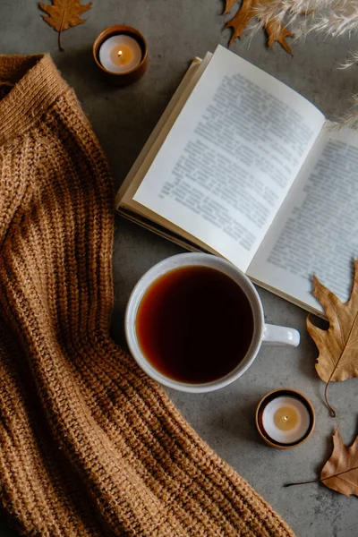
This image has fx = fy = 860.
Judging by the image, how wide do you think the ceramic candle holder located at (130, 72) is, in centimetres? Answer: 5.1 cm.
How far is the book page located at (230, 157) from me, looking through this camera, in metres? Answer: 0.711 m.
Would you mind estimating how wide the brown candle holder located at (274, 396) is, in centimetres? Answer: 4.9 cm.
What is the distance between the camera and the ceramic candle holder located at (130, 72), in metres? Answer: 0.723 m.
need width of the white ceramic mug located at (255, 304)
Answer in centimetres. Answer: 13.4 cm.
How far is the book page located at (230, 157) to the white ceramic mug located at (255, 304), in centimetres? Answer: 13.1 cm.
